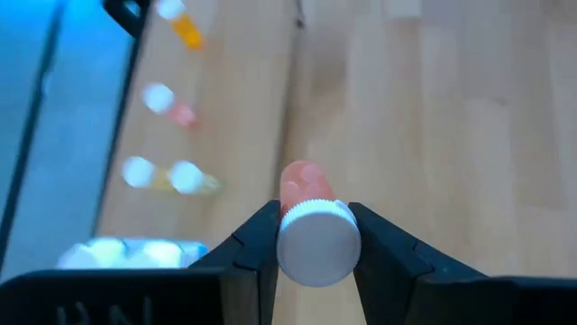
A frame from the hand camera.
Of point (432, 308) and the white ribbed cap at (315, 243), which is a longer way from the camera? The white ribbed cap at (315, 243).
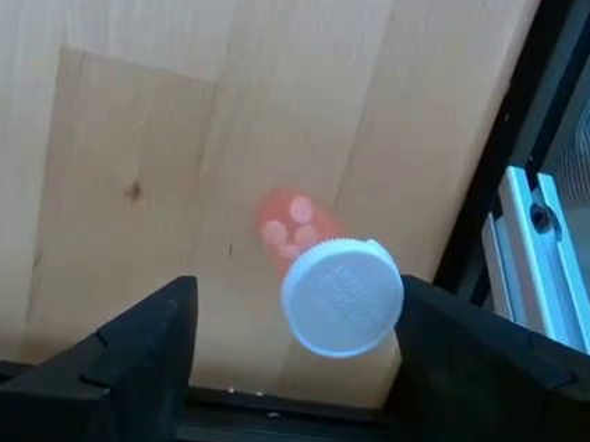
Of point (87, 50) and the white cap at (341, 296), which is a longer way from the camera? Point (87, 50).
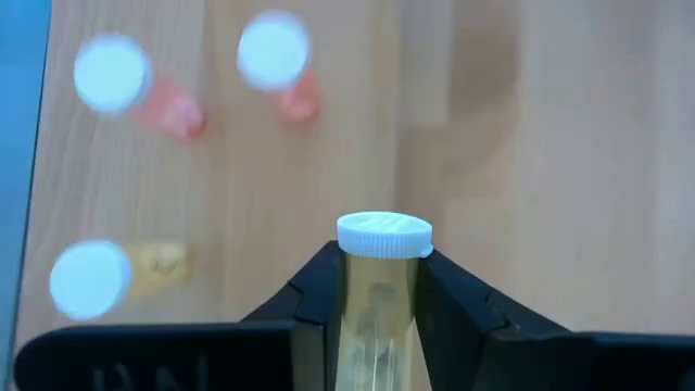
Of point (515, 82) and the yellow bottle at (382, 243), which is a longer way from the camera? Point (515, 82).
